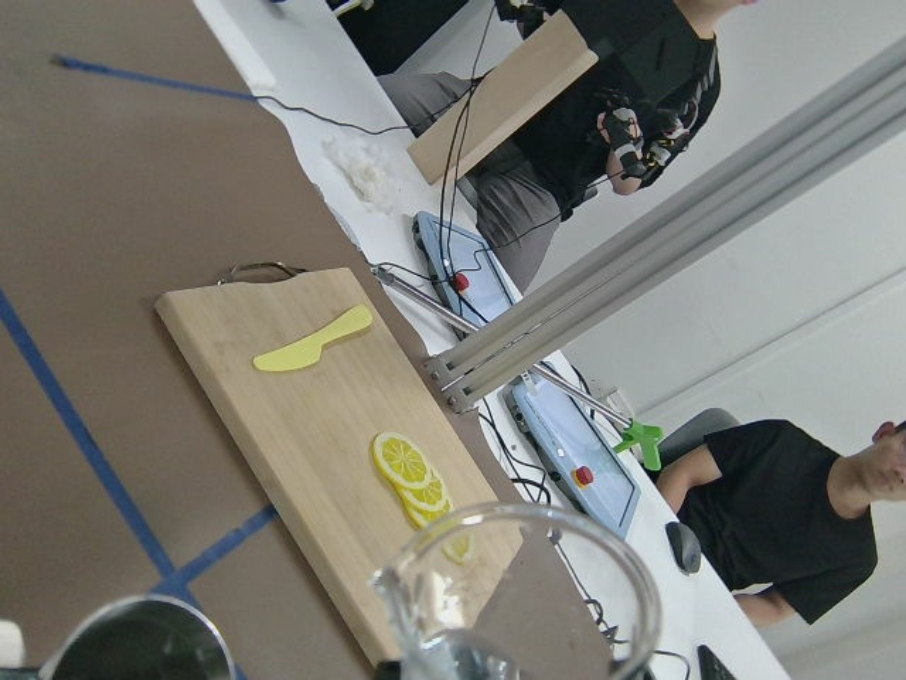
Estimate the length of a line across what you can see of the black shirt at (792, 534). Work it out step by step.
True span ≈ 49.4 cm
Opposite edges: (719, 432), (840, 600)
Span in the image = √((840 - 719)² + (600 - 432)²) = 207 px
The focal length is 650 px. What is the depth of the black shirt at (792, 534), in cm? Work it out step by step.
Distance from the camera = focal length · true span / span in the image = 650 · 49.4 / 207 = 155.1 cm
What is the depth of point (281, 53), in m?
1.130
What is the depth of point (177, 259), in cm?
51.9
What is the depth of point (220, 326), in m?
0.488
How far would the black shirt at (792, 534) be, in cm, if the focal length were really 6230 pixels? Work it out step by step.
Distance from the camera = focal length · true span / span in the image = 6230 · 49.4 / 207 = 1486.8 cm
